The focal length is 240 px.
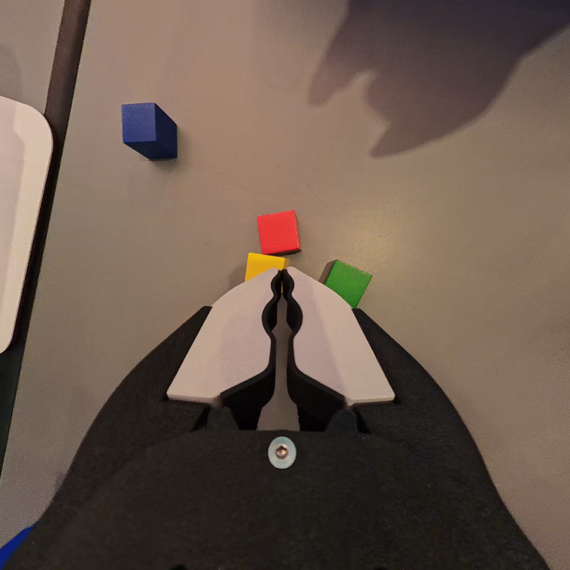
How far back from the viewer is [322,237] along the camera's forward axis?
0.583 ft

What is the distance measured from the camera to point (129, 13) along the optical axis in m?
0.181

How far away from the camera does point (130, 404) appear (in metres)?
0.061

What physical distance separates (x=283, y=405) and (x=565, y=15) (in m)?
0.317

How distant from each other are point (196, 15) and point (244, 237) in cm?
16.4

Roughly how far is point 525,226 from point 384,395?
0.177 metres

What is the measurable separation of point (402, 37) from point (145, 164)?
203mm

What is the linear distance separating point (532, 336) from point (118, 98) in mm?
352

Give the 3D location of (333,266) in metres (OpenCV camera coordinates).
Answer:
(0.031, -0.012, 0.154)

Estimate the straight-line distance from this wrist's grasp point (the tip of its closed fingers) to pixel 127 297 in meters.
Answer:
0.146

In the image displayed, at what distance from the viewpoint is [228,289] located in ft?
0.626

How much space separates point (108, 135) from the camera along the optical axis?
0.630 ft

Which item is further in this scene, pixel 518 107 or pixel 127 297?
pixel 127 297

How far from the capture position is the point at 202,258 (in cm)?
19.1

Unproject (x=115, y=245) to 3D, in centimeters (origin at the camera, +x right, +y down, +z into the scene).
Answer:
(-14.2, -3.3, 20.0)

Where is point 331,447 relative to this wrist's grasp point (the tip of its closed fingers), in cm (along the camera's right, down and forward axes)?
(1.1, 4.2, -9.4)

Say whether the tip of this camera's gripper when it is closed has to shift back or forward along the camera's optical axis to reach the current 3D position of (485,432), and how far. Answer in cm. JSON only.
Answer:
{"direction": "forward", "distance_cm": 3.0}

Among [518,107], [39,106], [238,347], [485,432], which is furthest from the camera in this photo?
[39,106]

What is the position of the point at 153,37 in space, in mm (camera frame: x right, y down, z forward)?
(-99, -186, 180)

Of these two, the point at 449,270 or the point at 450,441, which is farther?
the point at 449,270

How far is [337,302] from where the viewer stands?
0.330 feet

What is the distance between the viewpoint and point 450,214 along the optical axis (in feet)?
0.540

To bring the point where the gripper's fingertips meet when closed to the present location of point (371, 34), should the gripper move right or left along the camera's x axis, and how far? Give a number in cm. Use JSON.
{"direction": "right", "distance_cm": 5.9}

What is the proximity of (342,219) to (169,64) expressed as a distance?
175mm

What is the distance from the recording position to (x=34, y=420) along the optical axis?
0.748ft

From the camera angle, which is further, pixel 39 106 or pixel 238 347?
pixel 39 106

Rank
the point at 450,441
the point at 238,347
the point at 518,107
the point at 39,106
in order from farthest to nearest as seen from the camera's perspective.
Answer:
the point at 39,106 → the point at 518,107 → the point at 238,347 → the point at 450,441
